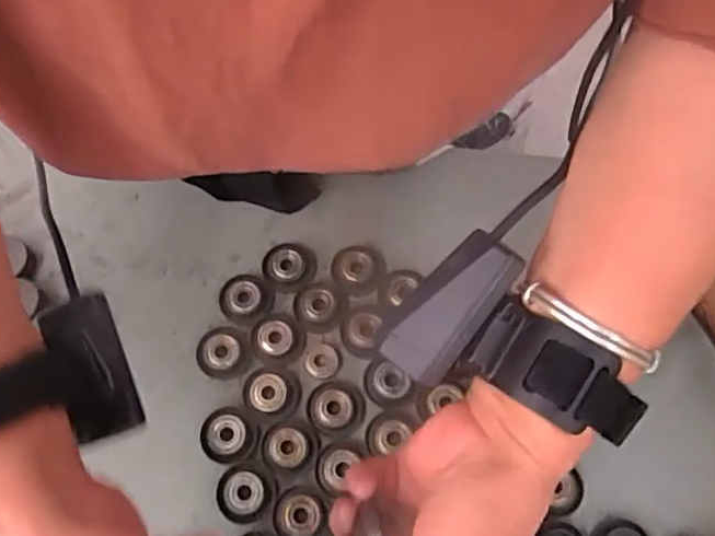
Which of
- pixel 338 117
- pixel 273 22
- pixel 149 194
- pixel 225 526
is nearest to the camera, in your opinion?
pixel 273 22

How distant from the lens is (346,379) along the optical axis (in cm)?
38.4

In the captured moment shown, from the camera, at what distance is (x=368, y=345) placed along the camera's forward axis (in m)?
0.383

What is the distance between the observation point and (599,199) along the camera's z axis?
0.259 m

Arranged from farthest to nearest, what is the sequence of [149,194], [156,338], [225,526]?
1. [149,194]
2. [156,338]
3. [225,526]

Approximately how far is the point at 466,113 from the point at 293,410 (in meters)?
0.207

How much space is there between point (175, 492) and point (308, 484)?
7.7 cm

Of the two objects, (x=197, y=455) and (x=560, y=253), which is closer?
(x=560, y=253)

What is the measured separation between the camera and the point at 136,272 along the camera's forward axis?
40.8 centimetres

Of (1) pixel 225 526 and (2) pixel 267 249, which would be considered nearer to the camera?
(1) pixel 225 526

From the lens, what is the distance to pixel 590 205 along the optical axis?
0.860ft

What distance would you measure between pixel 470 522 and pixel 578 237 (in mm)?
120

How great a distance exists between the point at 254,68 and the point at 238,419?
219 mm

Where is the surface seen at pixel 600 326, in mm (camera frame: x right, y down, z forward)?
(95, 23, 256)

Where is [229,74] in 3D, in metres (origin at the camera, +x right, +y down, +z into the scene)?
(-0.046, -0.069, 0.221)

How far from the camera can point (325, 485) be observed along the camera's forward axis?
35.6 centimetres

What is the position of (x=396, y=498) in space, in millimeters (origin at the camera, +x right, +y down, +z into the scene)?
(18, 106, 291)

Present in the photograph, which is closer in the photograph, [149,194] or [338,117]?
[338,117]

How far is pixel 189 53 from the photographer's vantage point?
209 mm

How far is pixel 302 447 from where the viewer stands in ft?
1.180

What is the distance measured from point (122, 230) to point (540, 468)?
30.7 cm

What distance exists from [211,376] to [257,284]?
2.55 inches

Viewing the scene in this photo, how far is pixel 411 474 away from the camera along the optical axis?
29.1cm
